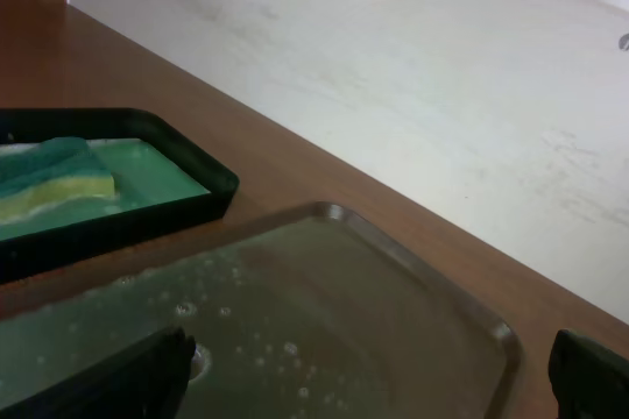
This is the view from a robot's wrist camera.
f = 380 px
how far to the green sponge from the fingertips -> Around 14.3 inches to the green sponge.
